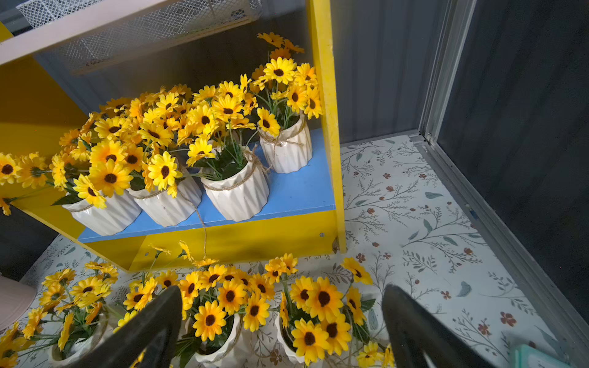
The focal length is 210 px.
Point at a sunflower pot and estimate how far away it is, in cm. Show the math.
Position in the image: (238, 201)
Endpoints: (212, 202), (267, 183)
Span in the image = √((267 - 212)² + (202 - 183)²) = 58 px
True span ≈ 8.6 cm
Depth = focal length × true span / span in the image = 210 × 8.6 / 58 = 31.1 cm
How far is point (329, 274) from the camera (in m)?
0.388
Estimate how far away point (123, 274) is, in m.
0.496
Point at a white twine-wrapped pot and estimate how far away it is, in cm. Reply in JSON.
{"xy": [232, 355], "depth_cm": 29.1}
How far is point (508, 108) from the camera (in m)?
0.362
